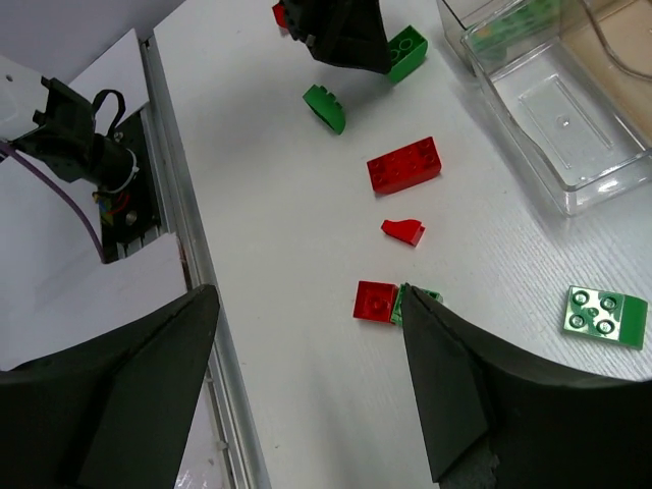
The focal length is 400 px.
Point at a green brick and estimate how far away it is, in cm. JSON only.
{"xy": [601, 315], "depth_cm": 26.2}
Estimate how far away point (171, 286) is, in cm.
46.0
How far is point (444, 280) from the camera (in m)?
0.332
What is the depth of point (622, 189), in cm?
29.2
